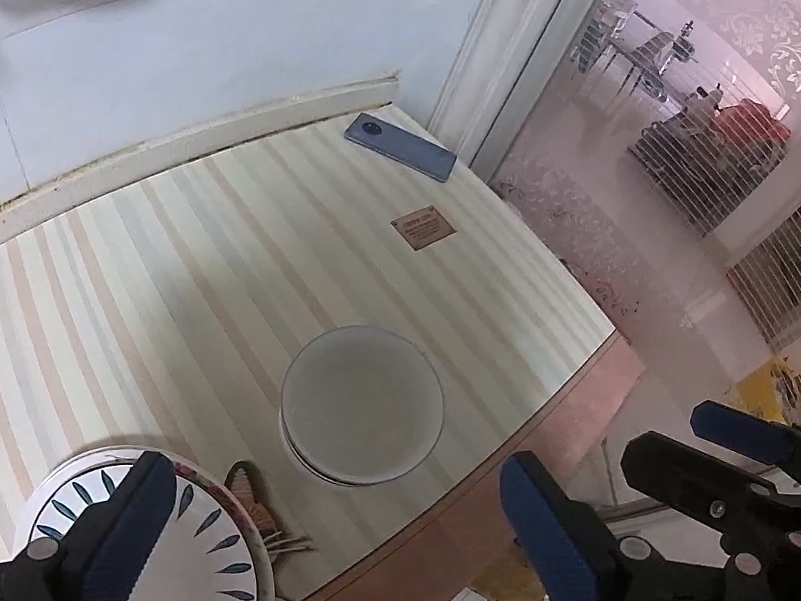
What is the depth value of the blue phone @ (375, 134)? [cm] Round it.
60 cm
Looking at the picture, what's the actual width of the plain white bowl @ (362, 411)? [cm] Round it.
12 cm
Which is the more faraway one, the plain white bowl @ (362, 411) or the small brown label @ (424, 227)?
the small brown label
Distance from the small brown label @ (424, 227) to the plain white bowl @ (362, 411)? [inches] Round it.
12 in
